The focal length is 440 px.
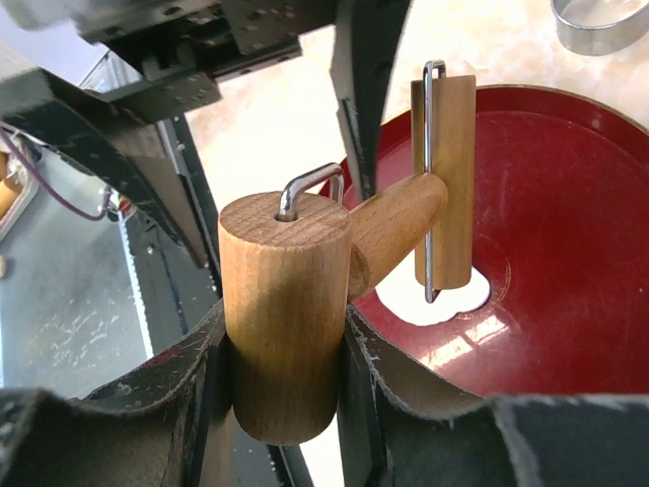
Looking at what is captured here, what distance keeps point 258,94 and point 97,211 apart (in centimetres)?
32.1

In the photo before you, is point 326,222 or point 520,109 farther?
point 520,109

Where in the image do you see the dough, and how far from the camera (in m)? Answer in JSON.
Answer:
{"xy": [408, 302], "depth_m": 0.368}

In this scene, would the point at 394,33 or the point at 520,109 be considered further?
the point at 520,109

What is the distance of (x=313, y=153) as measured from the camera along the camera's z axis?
0.47 meters

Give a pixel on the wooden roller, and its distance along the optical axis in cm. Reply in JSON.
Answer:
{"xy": [286, 304], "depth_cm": 10.2}

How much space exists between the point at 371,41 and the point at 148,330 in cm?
47.7

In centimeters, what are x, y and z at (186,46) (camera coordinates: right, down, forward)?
(-5.7, -8.0, 17.5)

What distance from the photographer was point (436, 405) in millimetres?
66

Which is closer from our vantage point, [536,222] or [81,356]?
[536,222]

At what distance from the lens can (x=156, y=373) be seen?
81mm

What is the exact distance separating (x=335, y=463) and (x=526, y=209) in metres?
0.26

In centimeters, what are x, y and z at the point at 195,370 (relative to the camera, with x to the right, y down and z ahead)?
(-2.5, 2.5, 8.3)

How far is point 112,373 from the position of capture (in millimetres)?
545

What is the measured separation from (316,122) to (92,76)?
1.761 feet

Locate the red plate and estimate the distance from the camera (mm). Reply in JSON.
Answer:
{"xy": [600, 233], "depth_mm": 315}

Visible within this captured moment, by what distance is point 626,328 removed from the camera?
0.965 ft

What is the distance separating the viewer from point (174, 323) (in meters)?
0.51

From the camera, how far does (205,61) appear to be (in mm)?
190

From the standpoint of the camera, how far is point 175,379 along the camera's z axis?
78 mm
